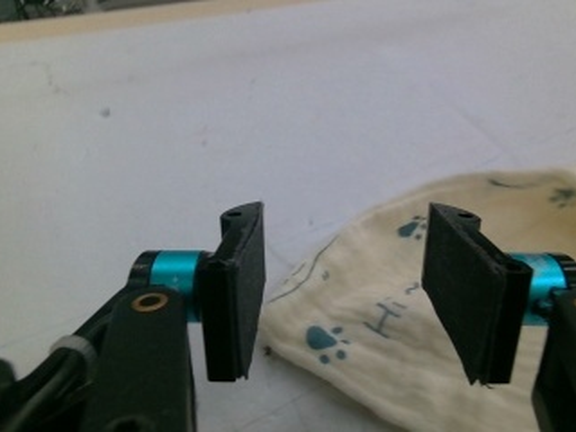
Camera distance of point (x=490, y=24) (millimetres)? It's 312 mm away.
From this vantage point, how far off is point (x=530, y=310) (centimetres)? Close to 7.3 cm.
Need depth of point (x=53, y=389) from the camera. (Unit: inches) Around 2.3 in.
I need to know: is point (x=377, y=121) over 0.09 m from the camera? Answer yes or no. Yes.
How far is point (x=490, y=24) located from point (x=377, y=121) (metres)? Somewhere around 0.182 m.
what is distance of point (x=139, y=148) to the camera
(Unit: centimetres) Somewhere near 19.6 cm.
